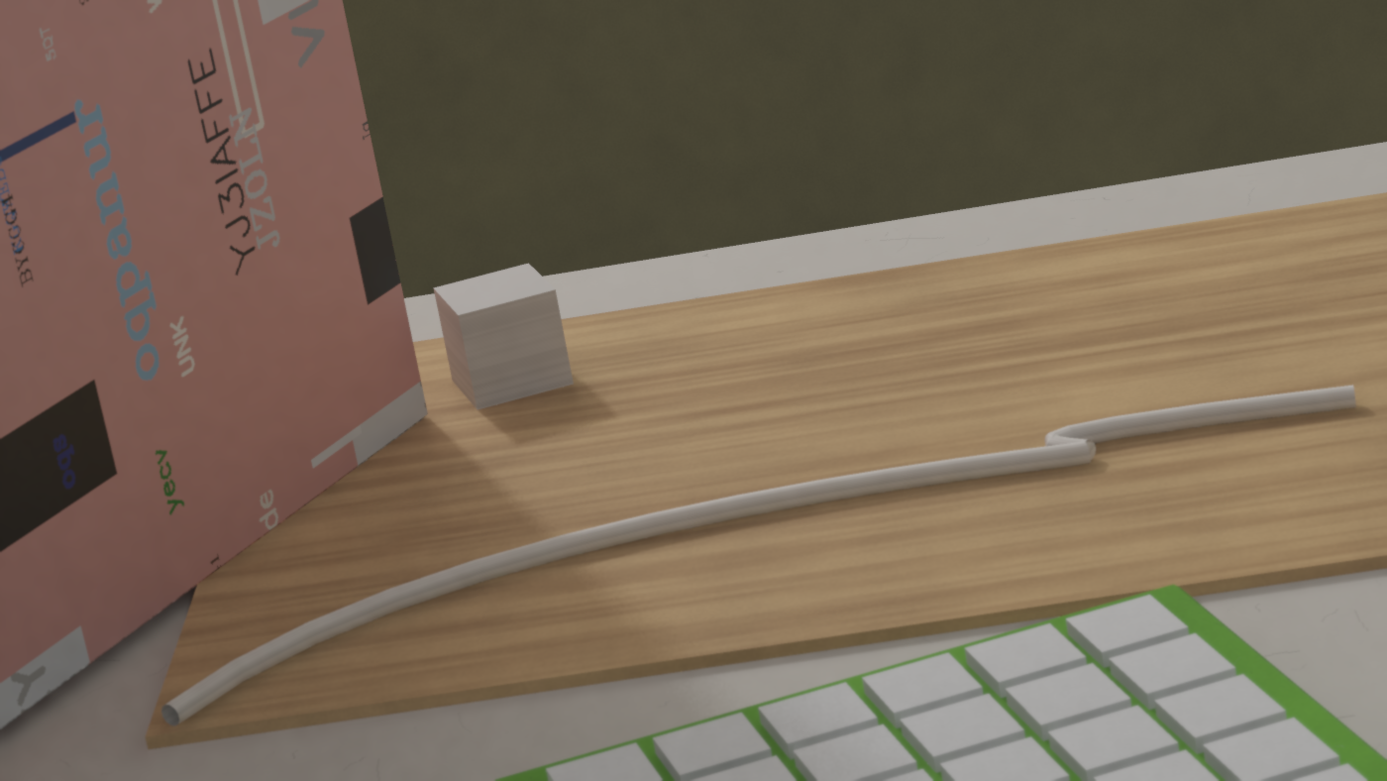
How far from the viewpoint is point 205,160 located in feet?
2.43

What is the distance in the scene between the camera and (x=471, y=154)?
125.1 centimetres

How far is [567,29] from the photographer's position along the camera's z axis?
123.5 cm

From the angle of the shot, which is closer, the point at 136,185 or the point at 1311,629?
the point at 1311,629

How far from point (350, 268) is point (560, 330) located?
54 millimetres

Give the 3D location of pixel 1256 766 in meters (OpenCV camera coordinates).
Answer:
(0.088, 0.059, 0.564)

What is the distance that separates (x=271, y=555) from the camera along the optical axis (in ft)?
2.47

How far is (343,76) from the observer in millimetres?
781

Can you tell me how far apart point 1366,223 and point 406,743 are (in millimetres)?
286

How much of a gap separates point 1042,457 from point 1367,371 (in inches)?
2.97

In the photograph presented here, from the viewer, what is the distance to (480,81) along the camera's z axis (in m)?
1.24

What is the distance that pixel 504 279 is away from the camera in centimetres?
82.2

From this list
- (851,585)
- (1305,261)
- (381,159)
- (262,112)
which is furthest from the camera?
(381,159)

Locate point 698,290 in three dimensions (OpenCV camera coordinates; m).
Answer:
(0.001, -0.024, 0.872)

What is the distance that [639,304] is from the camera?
0.87 meters

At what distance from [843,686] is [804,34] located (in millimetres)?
645

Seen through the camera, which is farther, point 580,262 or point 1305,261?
point 580,262
